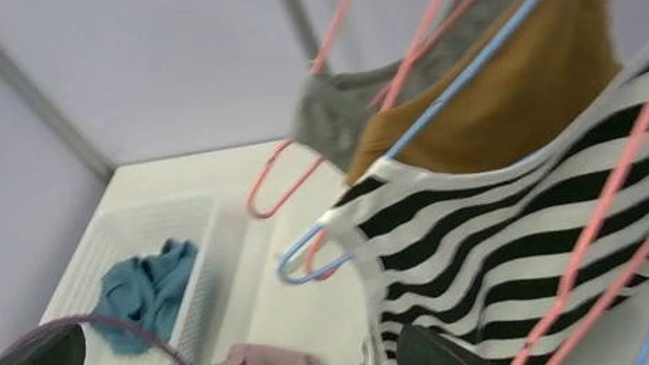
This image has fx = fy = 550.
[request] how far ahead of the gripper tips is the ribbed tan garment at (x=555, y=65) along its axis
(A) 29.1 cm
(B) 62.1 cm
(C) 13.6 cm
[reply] A
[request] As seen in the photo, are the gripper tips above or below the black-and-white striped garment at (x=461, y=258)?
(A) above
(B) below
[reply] B
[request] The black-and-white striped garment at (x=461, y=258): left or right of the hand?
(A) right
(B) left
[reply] A
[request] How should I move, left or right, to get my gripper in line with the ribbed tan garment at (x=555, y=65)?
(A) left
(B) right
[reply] B
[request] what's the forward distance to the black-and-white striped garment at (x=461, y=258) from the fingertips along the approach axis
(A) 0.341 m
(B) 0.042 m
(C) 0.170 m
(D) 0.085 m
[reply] C
